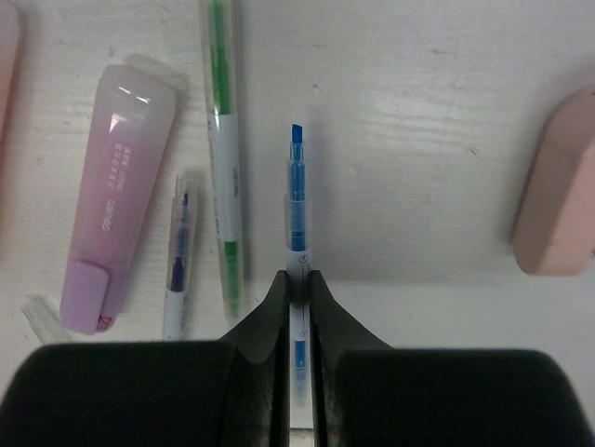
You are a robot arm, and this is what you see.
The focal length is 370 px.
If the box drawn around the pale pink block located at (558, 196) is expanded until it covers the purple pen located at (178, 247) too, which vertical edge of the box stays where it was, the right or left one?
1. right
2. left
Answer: 1
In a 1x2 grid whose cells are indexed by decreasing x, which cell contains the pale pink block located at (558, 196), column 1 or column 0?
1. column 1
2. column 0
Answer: 2
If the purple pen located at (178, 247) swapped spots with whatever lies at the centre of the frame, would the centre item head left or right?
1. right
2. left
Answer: 2
